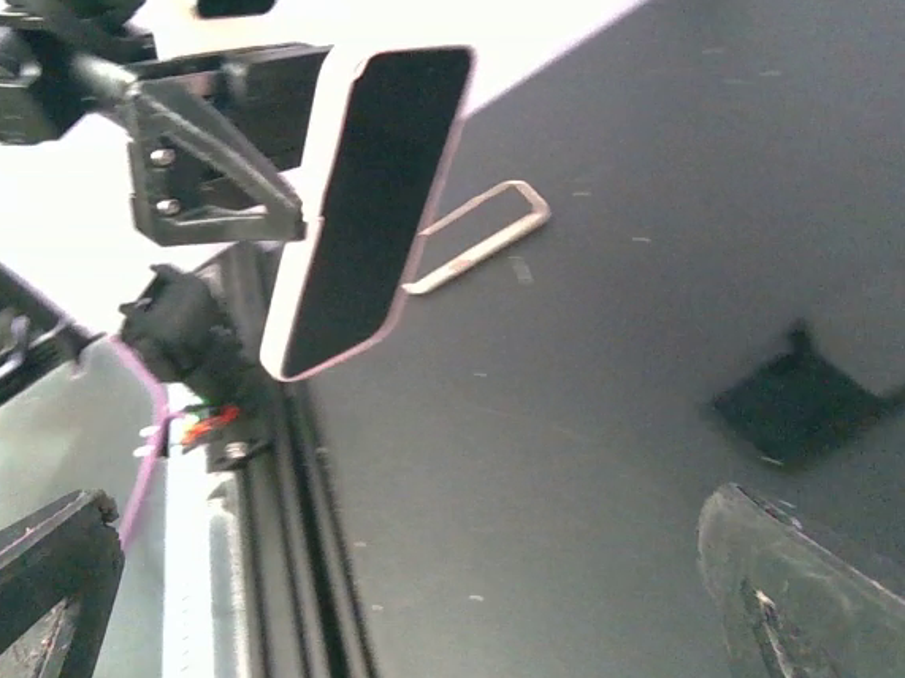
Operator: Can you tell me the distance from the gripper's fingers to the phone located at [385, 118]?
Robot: Around 150 mm to the phone located at [385, 118].
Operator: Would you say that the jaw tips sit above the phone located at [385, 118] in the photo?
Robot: No.
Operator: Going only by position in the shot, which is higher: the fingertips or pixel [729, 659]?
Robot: In the shot, the fingertips appear higher than pixel [729, 659].
